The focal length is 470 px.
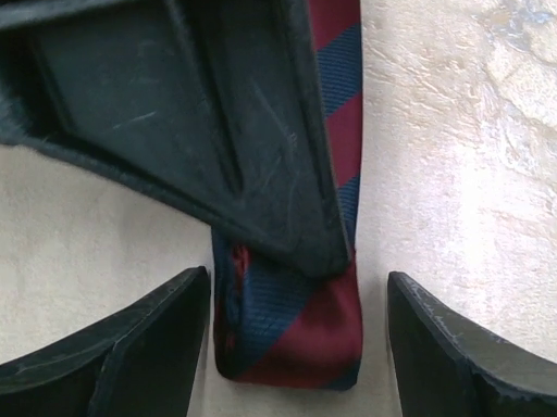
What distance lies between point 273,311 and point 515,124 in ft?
0.374

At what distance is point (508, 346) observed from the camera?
3.33 inches

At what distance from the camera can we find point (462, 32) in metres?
0.173

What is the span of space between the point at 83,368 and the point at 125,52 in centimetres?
5.6

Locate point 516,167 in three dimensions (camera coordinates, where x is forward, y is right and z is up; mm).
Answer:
(162, 86, 15)

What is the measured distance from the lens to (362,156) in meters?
0.165

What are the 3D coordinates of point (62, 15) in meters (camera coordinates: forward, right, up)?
(0.081, -0.036, 0.032)

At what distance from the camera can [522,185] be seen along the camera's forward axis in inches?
6.32

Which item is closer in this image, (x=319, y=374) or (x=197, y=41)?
(x=197, y=41)

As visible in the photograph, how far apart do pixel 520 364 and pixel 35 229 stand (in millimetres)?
151

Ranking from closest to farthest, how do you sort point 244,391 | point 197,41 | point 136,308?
point 197,41 → point 136,308 → point 244,391

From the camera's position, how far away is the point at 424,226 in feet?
0.521

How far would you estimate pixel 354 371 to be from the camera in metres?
0.132

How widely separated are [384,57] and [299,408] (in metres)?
0.127

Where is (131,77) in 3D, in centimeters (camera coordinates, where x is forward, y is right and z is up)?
(9.1, -2.8, 2.5)

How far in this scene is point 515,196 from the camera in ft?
0.524

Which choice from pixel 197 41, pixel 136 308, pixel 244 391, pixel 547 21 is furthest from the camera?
pixel 547 21

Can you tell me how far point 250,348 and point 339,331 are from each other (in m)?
0.024

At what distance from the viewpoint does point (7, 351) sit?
15.5 cm

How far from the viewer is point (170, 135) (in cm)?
9.7

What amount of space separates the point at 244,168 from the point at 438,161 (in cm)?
8.9

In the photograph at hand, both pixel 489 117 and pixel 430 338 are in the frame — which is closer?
pixel 430 338

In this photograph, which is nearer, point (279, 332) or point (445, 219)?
point (279, 332)
